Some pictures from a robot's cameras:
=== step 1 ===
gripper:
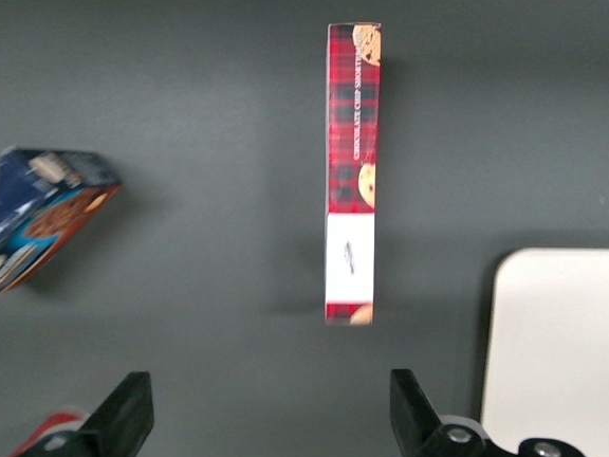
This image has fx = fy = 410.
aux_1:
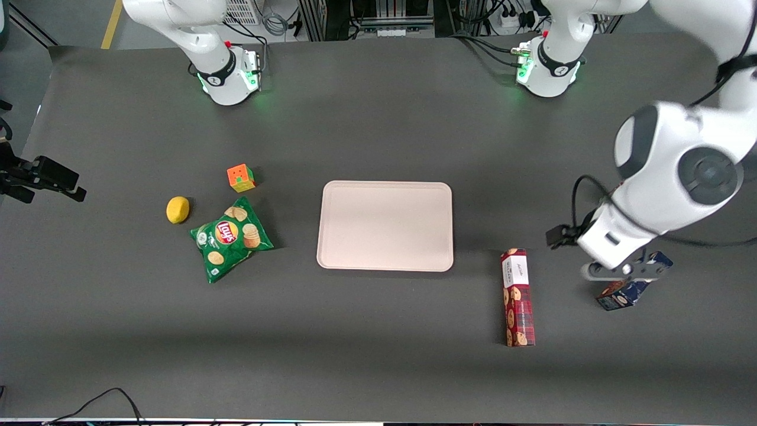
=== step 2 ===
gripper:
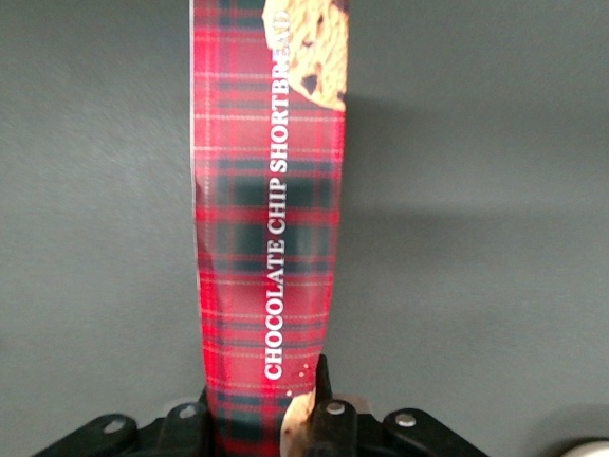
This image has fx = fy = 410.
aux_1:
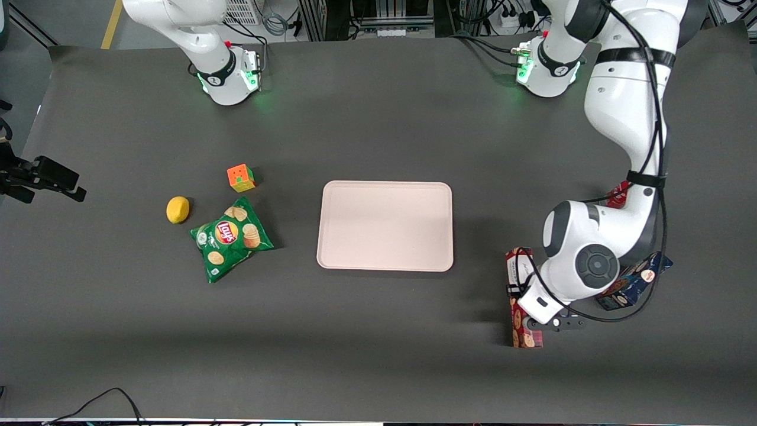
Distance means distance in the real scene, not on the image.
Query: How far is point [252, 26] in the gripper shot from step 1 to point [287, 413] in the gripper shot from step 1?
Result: 40.1 centimeters
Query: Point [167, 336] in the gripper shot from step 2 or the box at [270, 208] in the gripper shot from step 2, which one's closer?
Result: the box at [270, 208] in the gripper shot from step 2
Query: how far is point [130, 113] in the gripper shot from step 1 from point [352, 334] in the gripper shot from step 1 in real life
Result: 31.9 centimeters
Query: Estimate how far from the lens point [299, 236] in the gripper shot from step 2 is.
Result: 9.9 centimeters
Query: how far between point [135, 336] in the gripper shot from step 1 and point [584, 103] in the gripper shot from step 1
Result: 51.5 centimeters
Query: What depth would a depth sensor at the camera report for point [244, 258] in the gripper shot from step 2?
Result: 10.1 centimeters
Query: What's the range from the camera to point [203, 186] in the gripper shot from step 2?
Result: 9.7 centimeters
